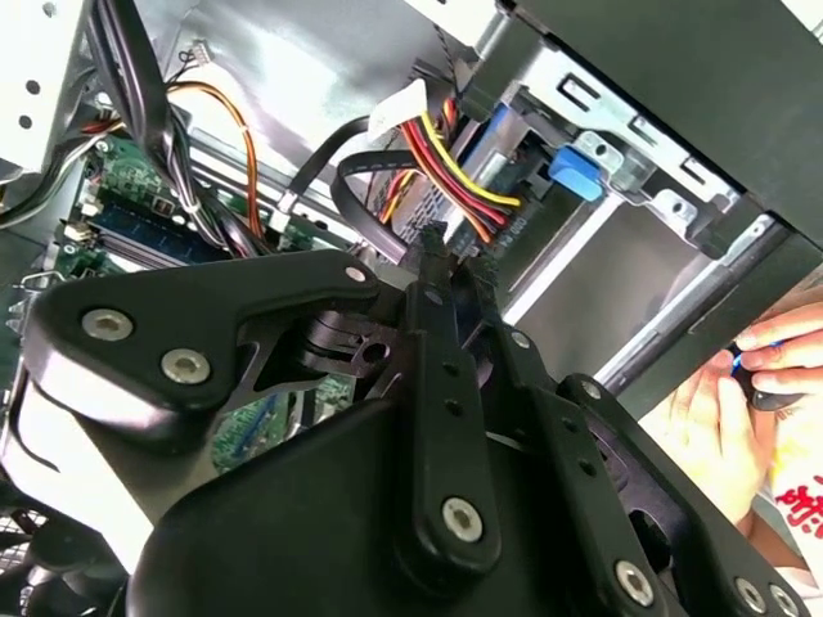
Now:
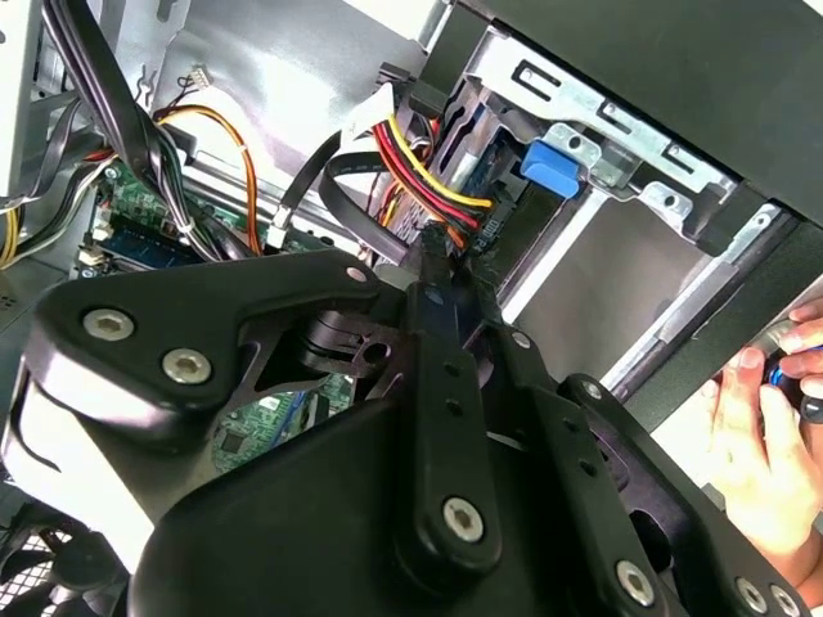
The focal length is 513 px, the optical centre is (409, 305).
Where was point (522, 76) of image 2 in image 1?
[566, 87]
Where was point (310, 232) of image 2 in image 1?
[305, 215]
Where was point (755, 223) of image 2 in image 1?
[751, 231]
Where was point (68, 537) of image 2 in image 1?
[43, 519]
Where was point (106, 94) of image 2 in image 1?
[136, 73]
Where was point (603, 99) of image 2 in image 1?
[635, 113]
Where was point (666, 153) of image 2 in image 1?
[683, 165]
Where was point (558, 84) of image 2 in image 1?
[597, 97]
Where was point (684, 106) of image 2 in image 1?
[706, 124]
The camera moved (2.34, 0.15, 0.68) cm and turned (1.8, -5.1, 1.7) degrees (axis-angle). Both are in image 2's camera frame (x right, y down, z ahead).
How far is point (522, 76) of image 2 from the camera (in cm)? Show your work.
In image 1: (566, 87)
Lens distortion: small
Corrected for the turn = (566, 87) rotated by (-1.8, 5.1, -1.7) degrees = (608, 94)
Disparity in x = 608 - 522 = 86 px
Pixels from centre = 608 - 409 = 199 px
Depth = (focal length · move right - pixels from centre · move ahead) / disparity = (513 · 2.34 - 199 · 0.68) / 86 = (1200.42 - 135.32) / 86 = 1065.1 / 86 = 12.4 cm
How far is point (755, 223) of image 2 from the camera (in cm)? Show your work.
In image 1: (751, 231)
Lens distortion: small
Corrected for the turn = (751, 231) rotated by (-1.8, 5.1, -1.7) degrees = (817, 232)
Disparity in x = 817 - 755 = 62 px
Pixels from centre = 817 - 409 = 408 px
Depth = (focal length · move right - pixels from centre · move ahead) / disparity = (513 · 2.34 - 408 · 0.68) / 62 = (1200.42 - 277.44) / 62 = 922.98 / 62 = 14.9 cm
